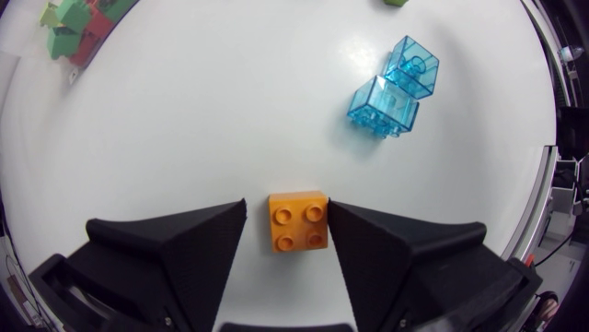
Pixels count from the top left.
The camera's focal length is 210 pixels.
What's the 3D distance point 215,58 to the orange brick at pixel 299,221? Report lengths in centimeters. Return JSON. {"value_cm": 11.5}
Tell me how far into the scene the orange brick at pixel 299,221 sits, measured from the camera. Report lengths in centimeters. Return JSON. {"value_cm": 10.2}
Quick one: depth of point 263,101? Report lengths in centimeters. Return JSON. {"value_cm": 12.7}
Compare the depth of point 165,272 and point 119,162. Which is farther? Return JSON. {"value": "point 119,162"}
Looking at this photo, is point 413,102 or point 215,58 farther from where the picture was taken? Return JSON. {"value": "point 215,58"}
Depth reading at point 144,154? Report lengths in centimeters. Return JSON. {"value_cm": 12.4}
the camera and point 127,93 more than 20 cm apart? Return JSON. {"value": false}
